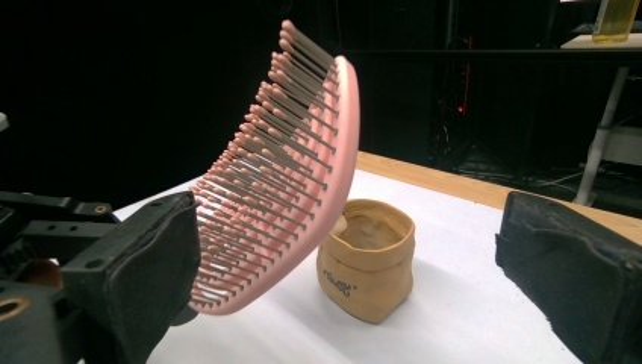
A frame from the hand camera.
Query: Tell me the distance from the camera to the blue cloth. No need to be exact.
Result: Not in this picture
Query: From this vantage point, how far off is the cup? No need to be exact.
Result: ~24 centimeters
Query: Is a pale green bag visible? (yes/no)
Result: No
